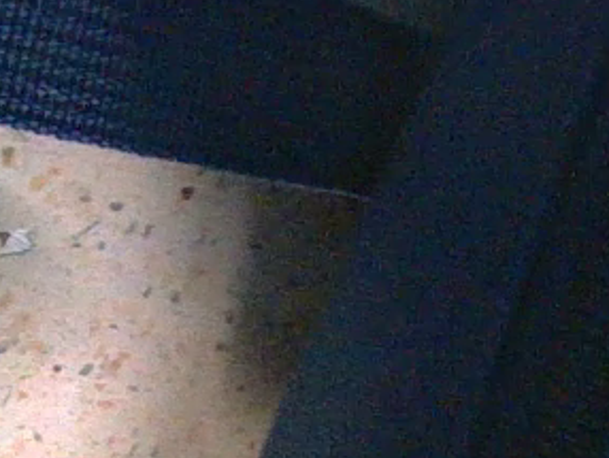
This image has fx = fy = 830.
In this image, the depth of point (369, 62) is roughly 0.121 metres.
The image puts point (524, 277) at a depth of 0.077 metres.
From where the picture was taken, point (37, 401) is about 0.119 metres away.
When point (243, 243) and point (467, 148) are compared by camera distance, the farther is point (243, 243).
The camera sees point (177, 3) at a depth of 0.106 metres.
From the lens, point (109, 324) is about 0.124 metres away.
